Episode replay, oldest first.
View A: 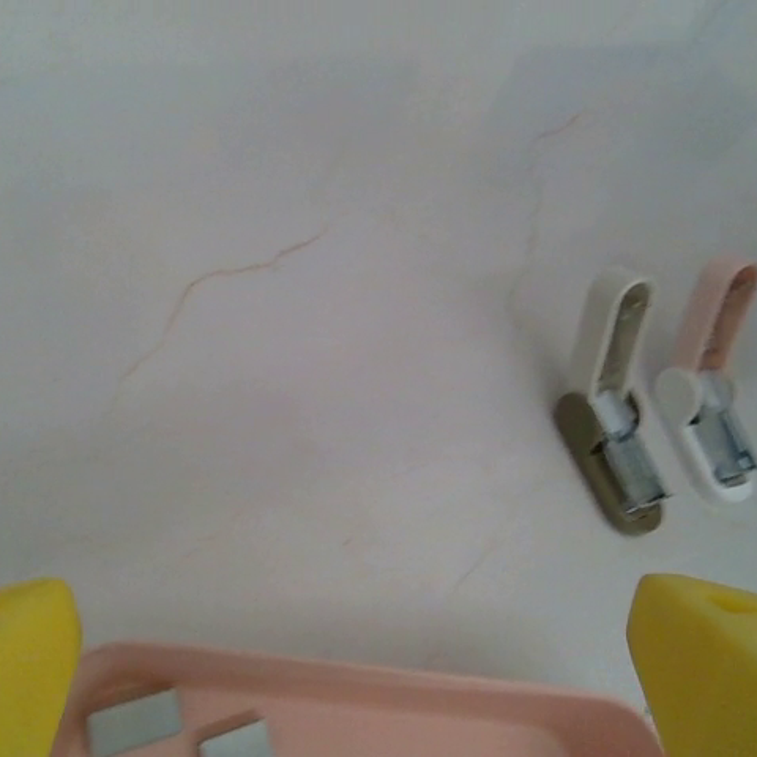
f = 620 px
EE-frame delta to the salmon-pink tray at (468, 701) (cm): 4.2 to the right / 12.3 down / 7.6 forward
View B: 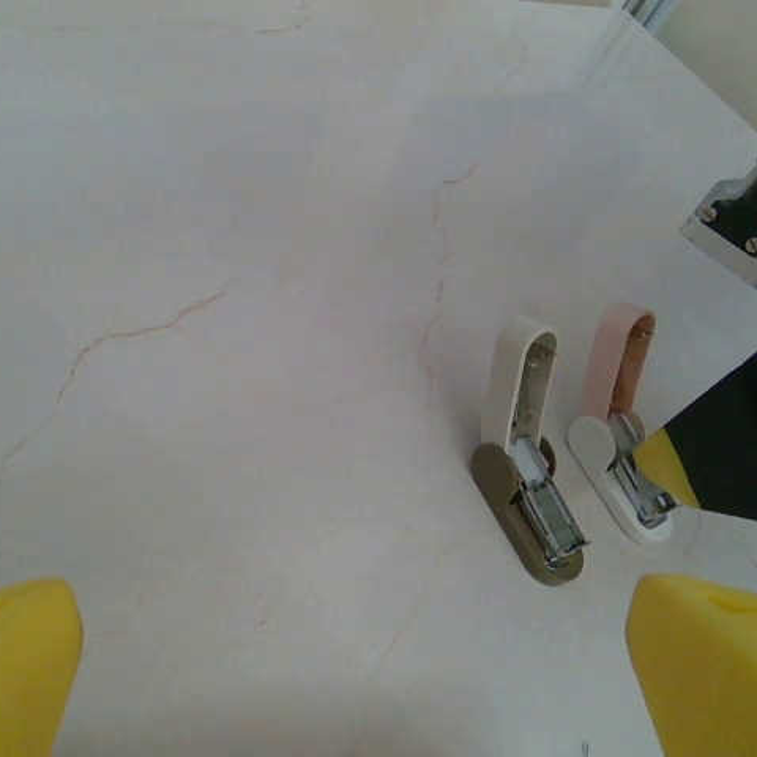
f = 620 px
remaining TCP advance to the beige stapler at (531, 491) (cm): 14.7
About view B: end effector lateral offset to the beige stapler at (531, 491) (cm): 7.7 to the right
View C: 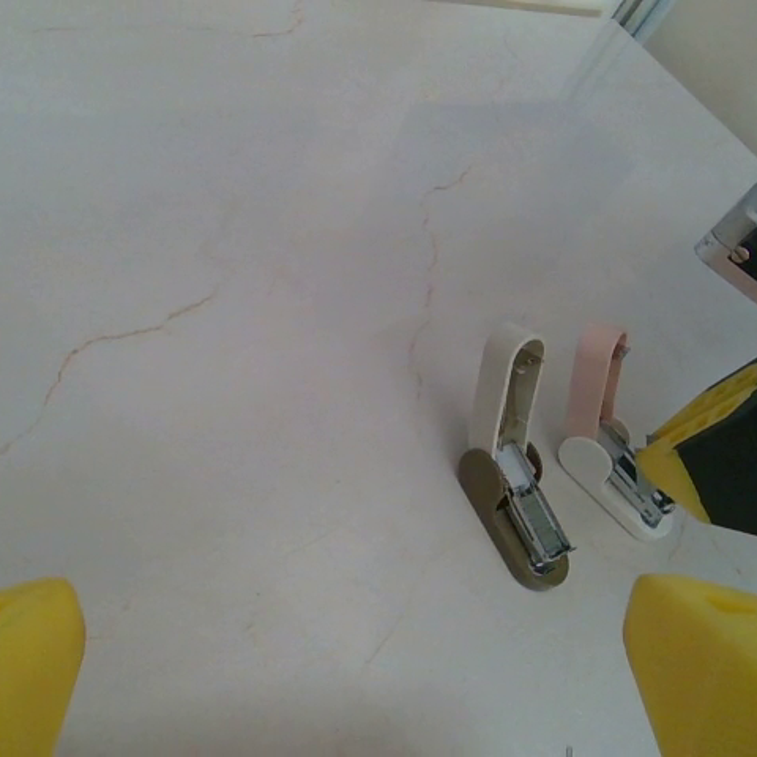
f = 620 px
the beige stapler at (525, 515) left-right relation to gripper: right
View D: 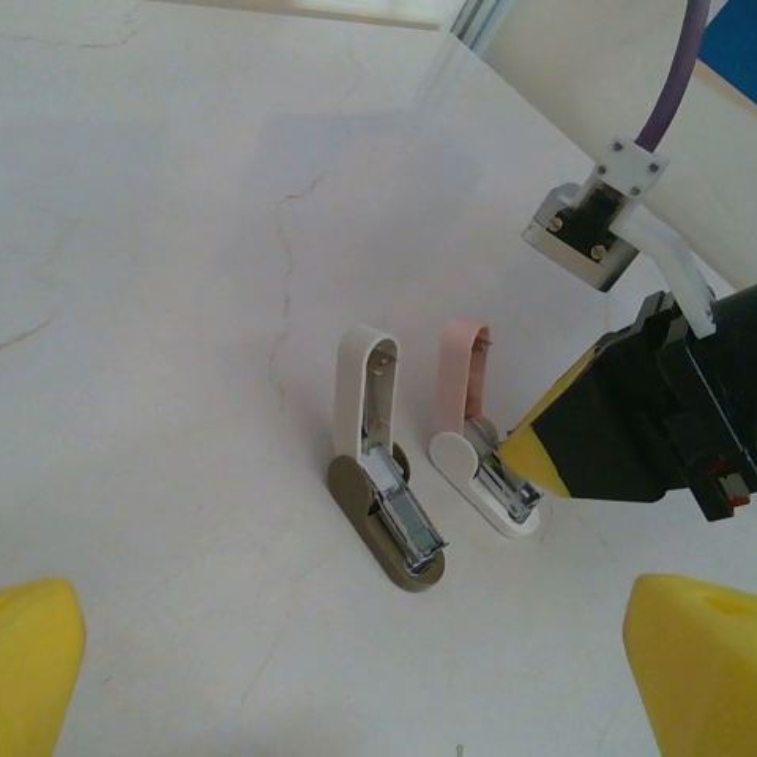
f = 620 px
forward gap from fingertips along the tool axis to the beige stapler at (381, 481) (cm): 14.8
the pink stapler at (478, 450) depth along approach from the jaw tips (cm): 18.8
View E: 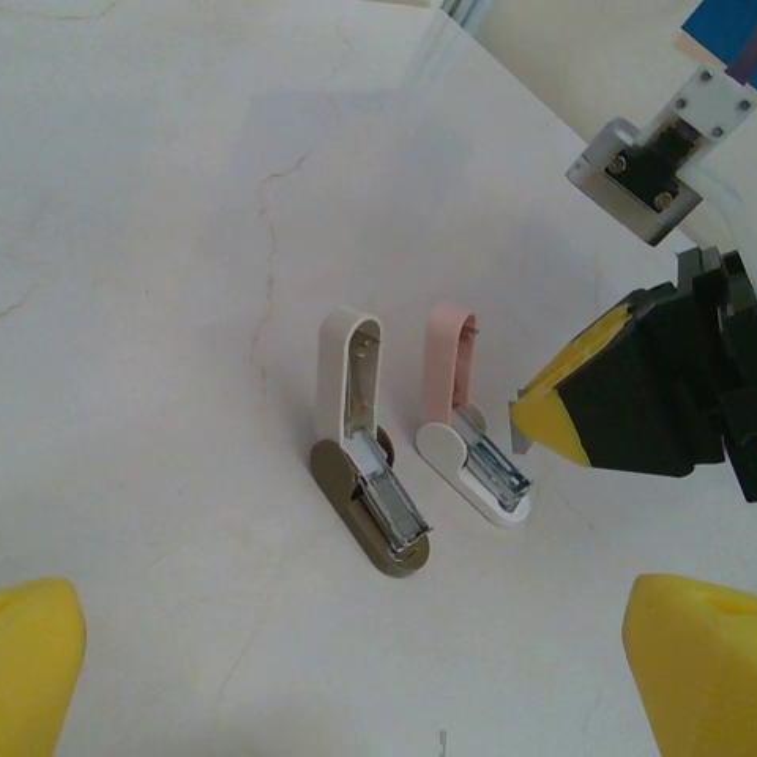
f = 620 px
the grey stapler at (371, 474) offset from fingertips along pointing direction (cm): 14.6
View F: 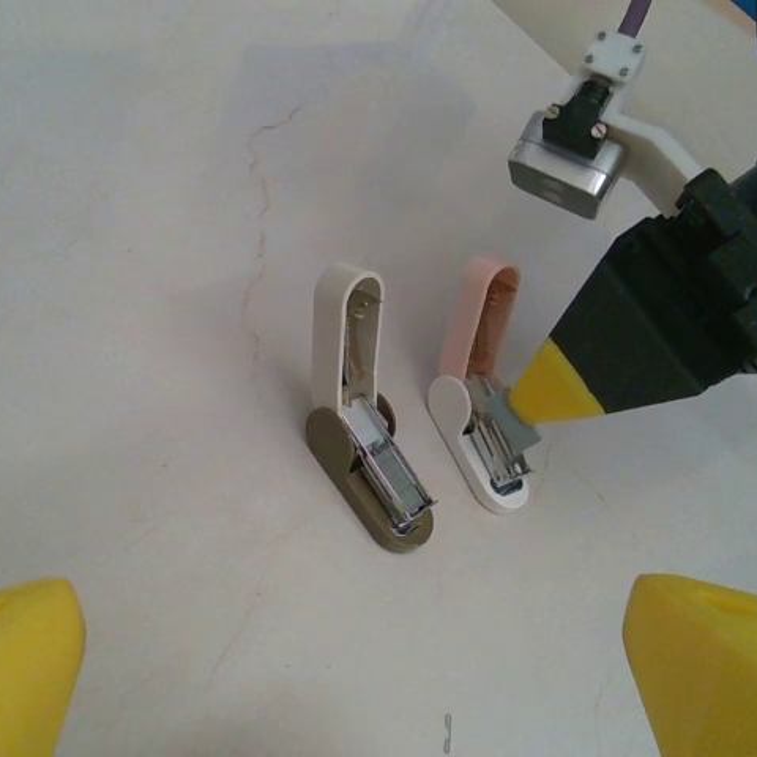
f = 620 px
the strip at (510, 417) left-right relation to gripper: right
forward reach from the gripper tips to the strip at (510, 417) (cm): 17.0
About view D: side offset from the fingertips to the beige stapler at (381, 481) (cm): 1.3 to the right
